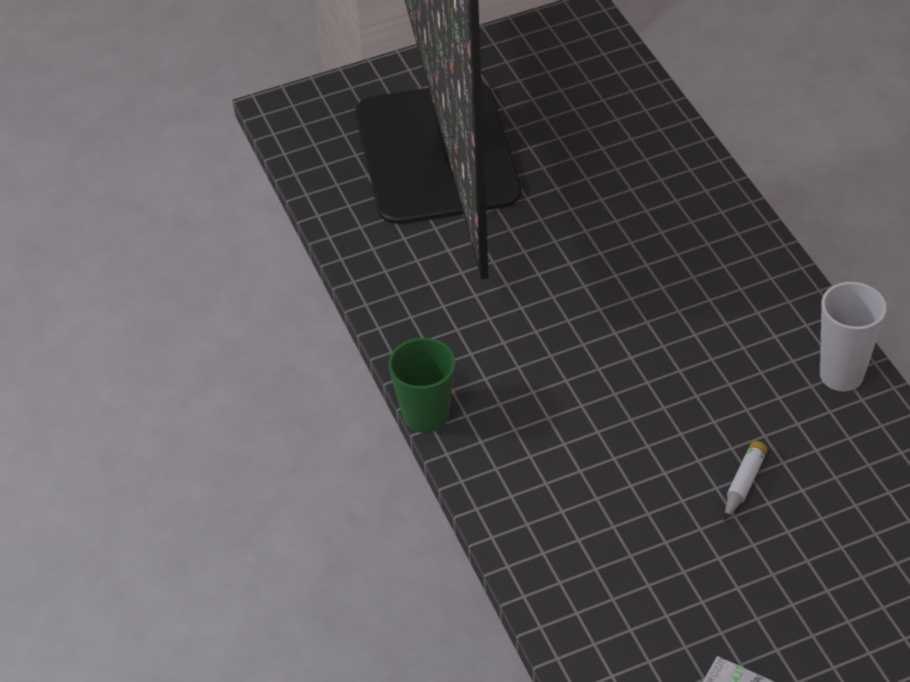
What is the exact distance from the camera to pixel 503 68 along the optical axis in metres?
2.390

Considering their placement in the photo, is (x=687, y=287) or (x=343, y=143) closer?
(x=687, y=287)

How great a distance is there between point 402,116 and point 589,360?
0.442m

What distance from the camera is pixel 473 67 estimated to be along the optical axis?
1.800 metres

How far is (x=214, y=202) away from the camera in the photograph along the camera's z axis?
3.191 m

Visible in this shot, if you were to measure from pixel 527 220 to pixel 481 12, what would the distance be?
99.5 cm

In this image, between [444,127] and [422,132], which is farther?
[422,132]

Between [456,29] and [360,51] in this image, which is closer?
[456,29]

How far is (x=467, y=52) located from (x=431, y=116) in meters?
0.508

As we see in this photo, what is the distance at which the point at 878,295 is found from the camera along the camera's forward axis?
1.966m

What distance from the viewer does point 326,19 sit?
323.7 centimetres

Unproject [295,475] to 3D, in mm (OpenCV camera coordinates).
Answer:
(-234, 197, 2806)

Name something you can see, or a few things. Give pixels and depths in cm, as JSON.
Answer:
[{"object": "monitor", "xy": [418, 139], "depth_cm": 229.6}]

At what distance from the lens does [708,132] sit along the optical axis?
229.8cm

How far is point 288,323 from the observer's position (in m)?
3.006

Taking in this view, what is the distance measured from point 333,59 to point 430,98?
97.8cm

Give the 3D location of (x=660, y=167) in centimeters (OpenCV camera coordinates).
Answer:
(24.3, -20.5, 226.1)

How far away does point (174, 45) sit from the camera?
3.465m
